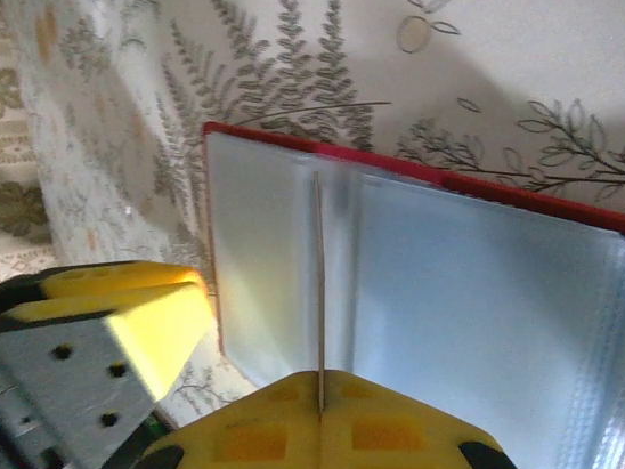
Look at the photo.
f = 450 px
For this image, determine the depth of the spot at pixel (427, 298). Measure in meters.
The camera is 0.105 meters from the spot at pixel (427, 298).
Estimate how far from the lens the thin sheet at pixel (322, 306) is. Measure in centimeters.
13.0 centimeters.
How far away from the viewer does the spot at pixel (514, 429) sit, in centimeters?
The depth is 9.5 centimeters.
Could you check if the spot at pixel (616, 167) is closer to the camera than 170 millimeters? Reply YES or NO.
YES
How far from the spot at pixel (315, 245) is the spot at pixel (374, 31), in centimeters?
Straight line: 6.0 centimeters.
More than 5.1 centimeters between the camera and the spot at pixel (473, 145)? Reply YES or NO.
YES
